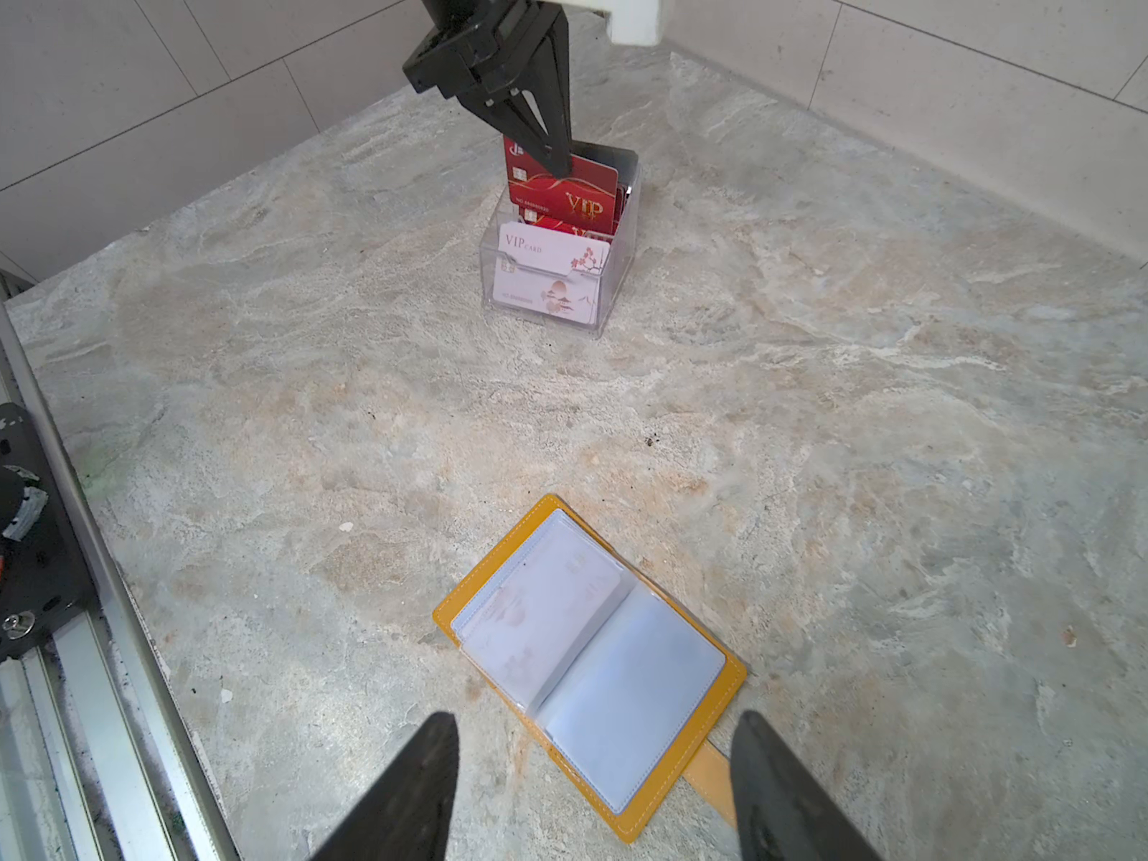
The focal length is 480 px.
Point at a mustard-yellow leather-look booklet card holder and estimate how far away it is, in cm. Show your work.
Location: (611, 674)
Edges: (525, 725), (673, 598)
Size in the image = sqrt((673 - 525)^2 + (725 - 598)^2) = 195 px
Actual size: about 10.6 cm
Depth = focal length * actual size / size in the image = 480 * 10.6 / 195 = 26.1 cm
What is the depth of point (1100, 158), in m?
0.396
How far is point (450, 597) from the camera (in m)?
0.301
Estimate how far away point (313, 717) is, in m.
0.283
